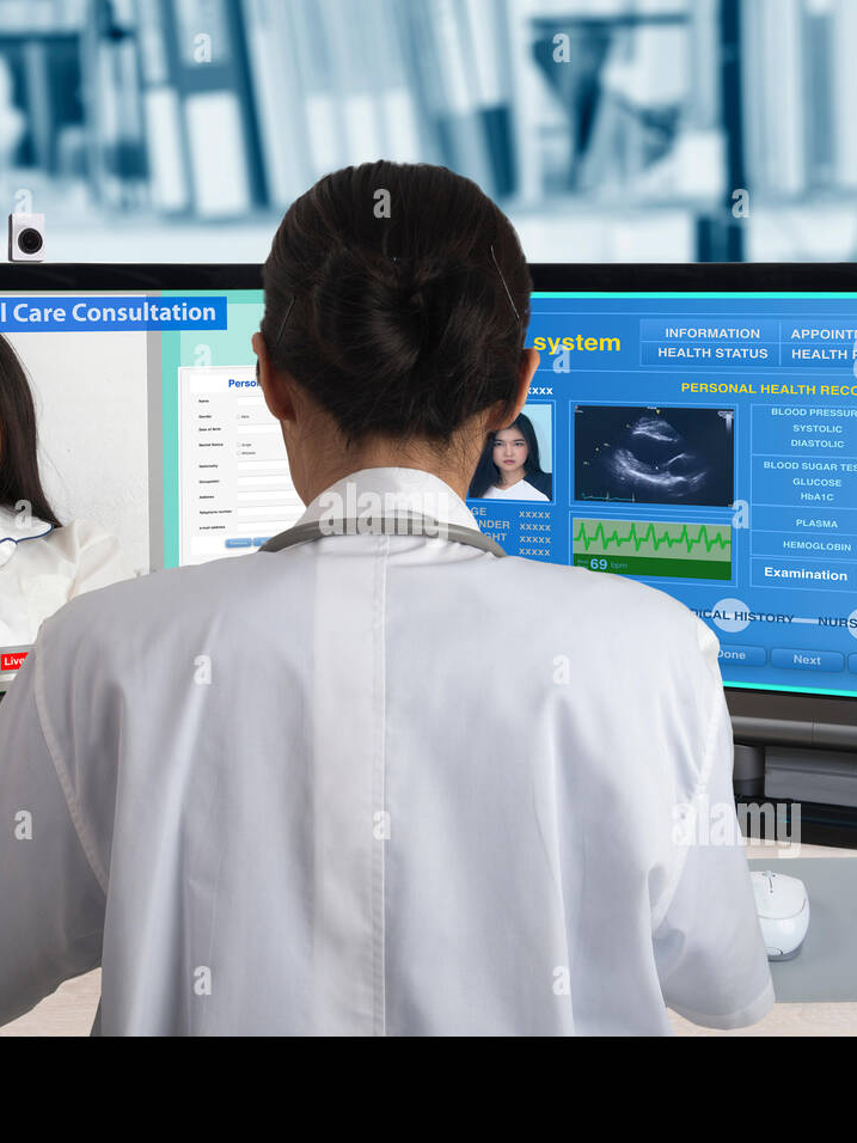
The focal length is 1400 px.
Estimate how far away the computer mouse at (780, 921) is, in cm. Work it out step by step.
Edge pixels: (769, 870), (784, 960)
True span ≈ 7.0 cm
Span in pixels = √((784 − 769)² + (960 − 870)²) = 91 px
Distance = focal length × true span ÷ span in pixels = 1400 × 7.0 ÷ 91 = 107.7 cm
